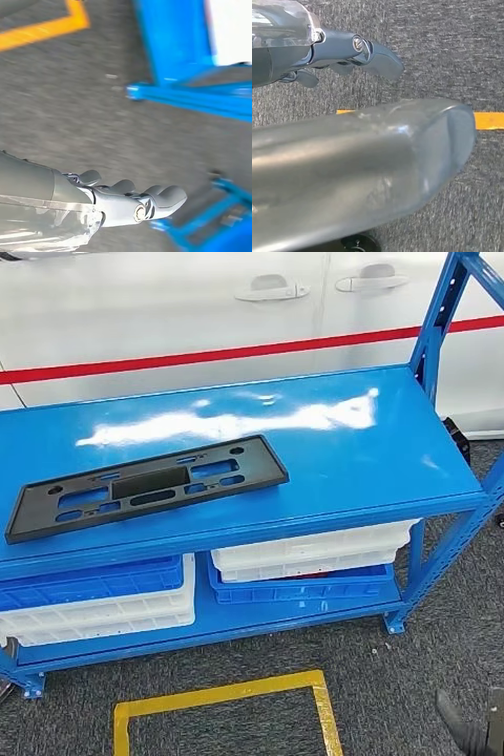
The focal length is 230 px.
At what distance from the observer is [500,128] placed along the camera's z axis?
455 millimetres

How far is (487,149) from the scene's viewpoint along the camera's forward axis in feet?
1.503

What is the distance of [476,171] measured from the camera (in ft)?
1.512

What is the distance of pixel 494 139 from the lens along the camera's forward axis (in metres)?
0.457
